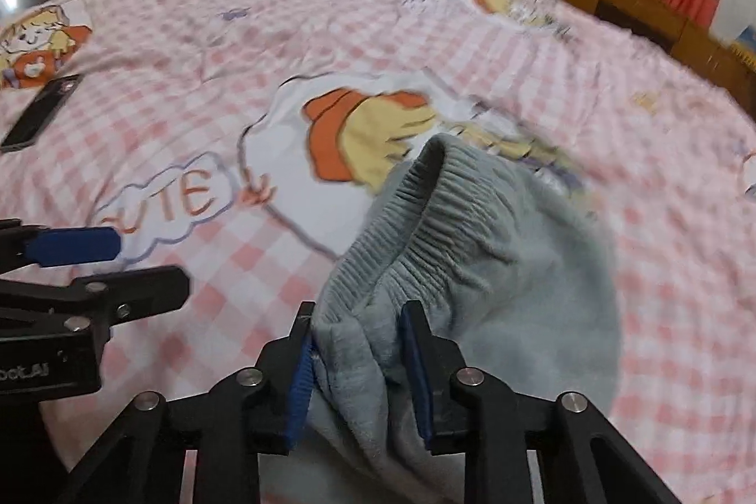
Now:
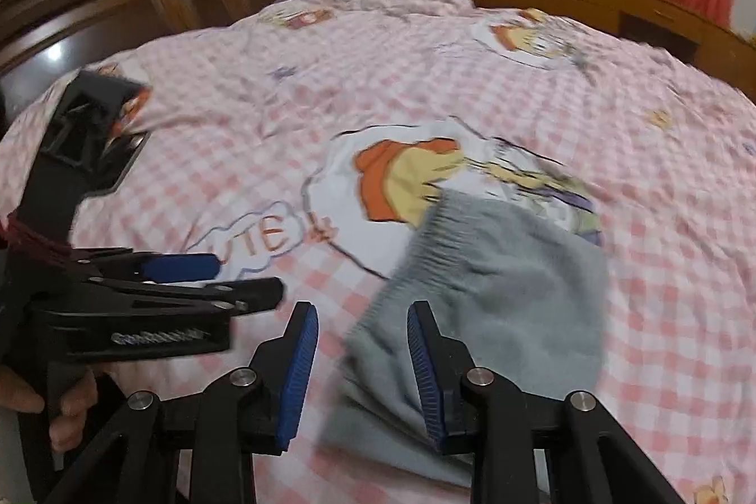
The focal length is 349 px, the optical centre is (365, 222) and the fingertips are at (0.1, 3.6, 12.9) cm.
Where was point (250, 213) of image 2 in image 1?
[173, 166]
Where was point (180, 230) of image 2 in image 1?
[91, 188]
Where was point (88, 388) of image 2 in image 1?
out of view
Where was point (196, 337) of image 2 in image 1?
[40, 373]
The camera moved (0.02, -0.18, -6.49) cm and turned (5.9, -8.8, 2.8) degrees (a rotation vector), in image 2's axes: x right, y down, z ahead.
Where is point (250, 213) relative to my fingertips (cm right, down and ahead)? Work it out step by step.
In image 1: (173, 166)
Lens distortion: too large to triangulate
Depth by eye ≈ 32.2 cm
Right of the camera ≈ -11.0 cm
Down from the camera ≈ -0.9 cm
Offset = (right, down, depth) − fingertips = (-11.0, -0.9, 32.2) − (0.1, 3.6, 12.9) = (-11.1, -4.5, 19.3) cm
If I closed now, would that point be between the fingertips? no
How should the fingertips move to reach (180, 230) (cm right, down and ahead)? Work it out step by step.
In image 1: (91, 188)
Lens distortion: too large to triangulate
Depth by eye ≈ 31.1 cm
Right of the camera ≈ -18.3 cm
Down from the camera ≈ 0.8 cm
Offset = (right, down, depth) − fingertips = (-18.3, 0.8, 31.1) − (0.1, 3.6, 12.9) = (-18.4, -2.8, 18.2) cm
If I closed now, would that point be between the fingertips? no
